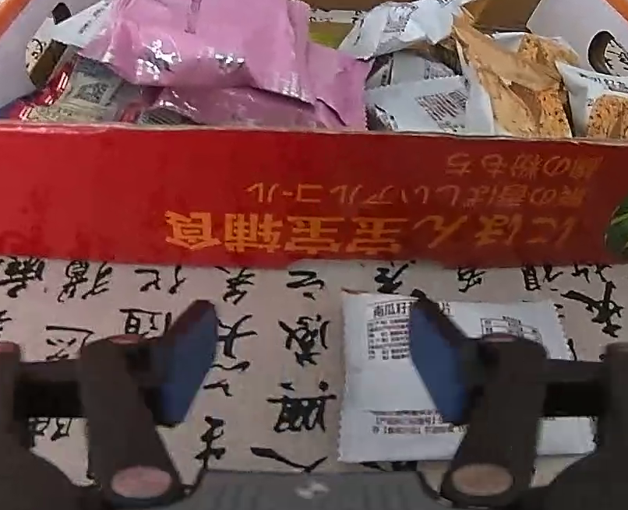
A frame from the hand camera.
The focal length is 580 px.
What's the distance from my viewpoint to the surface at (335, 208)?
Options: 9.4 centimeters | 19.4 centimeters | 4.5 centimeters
19.4 centimeters
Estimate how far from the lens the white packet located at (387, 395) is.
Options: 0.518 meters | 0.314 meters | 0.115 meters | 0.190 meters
0.190 meters
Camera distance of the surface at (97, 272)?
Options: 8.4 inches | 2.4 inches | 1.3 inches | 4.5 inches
8.4 inches
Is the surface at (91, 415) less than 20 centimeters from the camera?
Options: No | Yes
Yes
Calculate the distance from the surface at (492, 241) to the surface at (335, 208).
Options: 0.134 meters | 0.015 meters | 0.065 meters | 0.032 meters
0.065 meters
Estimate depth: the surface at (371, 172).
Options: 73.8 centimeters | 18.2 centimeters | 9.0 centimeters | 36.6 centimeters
18.2 centimeters
